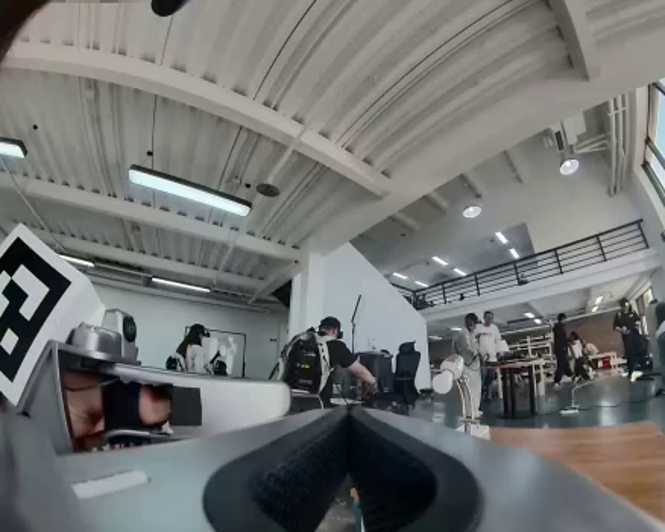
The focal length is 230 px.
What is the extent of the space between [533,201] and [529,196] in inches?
8.19

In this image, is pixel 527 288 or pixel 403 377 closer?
pixel 403 377

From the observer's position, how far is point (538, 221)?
521.9 centimetres

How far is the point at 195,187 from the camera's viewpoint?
1968 millimetres

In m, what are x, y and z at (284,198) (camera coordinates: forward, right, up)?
(2.637, -0.553, 0.780)

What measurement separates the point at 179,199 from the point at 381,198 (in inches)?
94.79

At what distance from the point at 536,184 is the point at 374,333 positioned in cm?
660.8

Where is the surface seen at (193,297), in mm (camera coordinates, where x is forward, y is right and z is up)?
(4764, -3106, -625)

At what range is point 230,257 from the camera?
409.0cm

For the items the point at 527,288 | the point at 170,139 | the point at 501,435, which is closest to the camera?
the point at 501,435

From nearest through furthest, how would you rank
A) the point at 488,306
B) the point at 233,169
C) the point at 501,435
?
1. the point at 501,435
2. the point at 233,169
3. the point at 488,306

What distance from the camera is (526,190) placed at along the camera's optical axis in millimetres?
5513

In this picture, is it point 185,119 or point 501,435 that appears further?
point 185,119

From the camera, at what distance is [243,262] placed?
4.235 meters

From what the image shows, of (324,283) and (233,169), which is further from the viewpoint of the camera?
(324,283)

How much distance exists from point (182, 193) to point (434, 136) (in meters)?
2.319

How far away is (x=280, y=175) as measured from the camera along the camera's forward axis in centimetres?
231.3

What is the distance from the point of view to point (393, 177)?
2.159 meters

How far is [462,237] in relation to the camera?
708.0cm

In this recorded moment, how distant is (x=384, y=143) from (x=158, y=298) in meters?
5.128

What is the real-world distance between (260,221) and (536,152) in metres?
6.999

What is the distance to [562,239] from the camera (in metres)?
4.589

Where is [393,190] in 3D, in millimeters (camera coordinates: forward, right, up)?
(2133, 576, 732)
